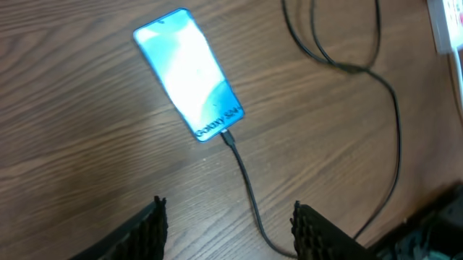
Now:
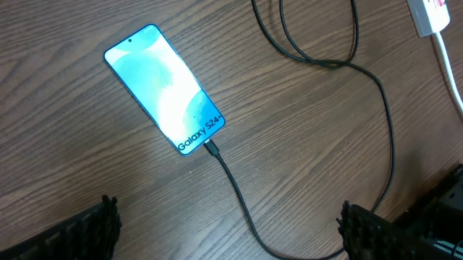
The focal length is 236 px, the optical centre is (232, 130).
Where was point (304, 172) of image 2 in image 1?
[313, 172]
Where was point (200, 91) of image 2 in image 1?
[223, 80]
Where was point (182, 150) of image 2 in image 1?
[199, 137]
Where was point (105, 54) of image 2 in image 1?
[135, 33]
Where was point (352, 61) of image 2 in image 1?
[372, 68]
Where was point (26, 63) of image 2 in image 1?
[57, 33]
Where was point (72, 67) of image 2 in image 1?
[102, 42]
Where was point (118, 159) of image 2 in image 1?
[136, 138]
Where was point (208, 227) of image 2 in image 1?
[215, 215]
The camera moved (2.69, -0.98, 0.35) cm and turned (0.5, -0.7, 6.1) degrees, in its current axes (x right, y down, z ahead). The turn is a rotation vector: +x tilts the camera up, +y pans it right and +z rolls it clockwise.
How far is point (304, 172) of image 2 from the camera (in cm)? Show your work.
Match in image 1: (313, 172)
Lens distortion: small
With the camera's turn undone = (313, 172) rotated by (-0.5, 0.7, -6.1) degrees = (320, 165)
Parallax in x = 320 - 304 = 16 px
Pixels from centre = 320 - 232 = 88 px
Depth = (focal length · move right - pixels from centre · move ahead) / parallax = (236 · 2.69 - 88 · 0.35) / 16 = (634.84 - 30.8) / 16 = 604.04 / 16 = 37.8 cm
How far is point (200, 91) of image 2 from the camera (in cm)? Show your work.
Match in image 1: (223, 80)
Lens distortion: small
With the camera's turn undone = (223, 80) rotated by (-0.5, 0.7, -6.1) degrees = (221, 83)
Parallax in x = 221 - 200 = 21 px
Pixels from centre = 221 - 232 = -11 px
Depth = (focal length · move right - pixels from centre · move ahead) / parallax = (236 · 2.69 - (-11) · 0.35) / 21 = (634.84 - (-3.85)) / 21 = 638.69 / 21 = 30.4 cm
